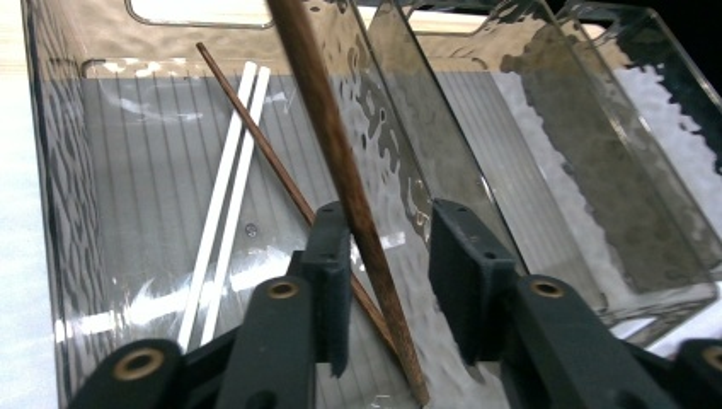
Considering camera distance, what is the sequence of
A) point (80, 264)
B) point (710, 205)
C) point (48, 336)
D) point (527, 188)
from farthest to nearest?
point (710, 205) > point (527, 188) > point (48, 336) > point (80, 264)

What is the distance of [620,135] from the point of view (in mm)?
273

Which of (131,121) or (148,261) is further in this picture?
(131,121)

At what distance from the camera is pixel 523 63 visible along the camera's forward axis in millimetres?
332

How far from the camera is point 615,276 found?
0.956 feet

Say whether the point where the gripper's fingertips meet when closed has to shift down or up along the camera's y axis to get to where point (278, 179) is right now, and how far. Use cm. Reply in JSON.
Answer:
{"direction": "up", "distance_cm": 2.4}

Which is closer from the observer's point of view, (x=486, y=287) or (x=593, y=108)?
(x=486, y=287)

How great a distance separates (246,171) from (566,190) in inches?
10.37

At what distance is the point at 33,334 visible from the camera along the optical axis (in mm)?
164

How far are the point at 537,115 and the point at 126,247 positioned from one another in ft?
1.075

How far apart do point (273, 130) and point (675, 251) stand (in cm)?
28.8

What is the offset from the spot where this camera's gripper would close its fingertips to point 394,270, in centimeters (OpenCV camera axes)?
(1.1, 3.2, 11.1)

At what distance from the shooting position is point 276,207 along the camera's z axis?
0.749 feet

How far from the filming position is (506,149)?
33.0cm

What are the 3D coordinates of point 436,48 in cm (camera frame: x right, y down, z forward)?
(6.7, -13.7, 32.3)

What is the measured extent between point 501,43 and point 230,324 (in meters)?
0.326

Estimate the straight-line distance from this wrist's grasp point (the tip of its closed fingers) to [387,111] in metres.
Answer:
0.107

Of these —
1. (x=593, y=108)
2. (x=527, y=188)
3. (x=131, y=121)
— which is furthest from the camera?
(x=527, y=188)

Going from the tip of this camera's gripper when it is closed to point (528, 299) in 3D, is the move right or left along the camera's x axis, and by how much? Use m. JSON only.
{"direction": "right", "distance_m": 0.021}

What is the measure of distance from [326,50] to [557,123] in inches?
8.01

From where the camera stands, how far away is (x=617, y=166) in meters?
0.277

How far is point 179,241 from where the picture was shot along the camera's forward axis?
0.656 feet

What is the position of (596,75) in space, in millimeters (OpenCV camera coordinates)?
(200, -109, 310)

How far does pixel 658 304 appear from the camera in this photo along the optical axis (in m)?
0.265

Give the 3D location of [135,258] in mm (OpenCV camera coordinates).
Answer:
(-116, 27, 189)

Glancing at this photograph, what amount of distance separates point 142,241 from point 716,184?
512mm

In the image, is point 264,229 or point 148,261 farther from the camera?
point 264,229
